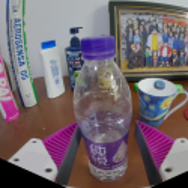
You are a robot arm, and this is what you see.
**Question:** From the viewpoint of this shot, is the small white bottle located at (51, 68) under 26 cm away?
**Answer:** no

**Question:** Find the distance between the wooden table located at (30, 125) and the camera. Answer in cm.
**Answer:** 33.9 cm

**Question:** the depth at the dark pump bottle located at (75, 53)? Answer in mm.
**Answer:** 424 mm

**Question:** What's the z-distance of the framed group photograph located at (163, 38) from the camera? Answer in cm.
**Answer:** 46.7 cm

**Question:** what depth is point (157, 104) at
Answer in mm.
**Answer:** 253 mm

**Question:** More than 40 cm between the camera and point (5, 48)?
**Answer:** yes

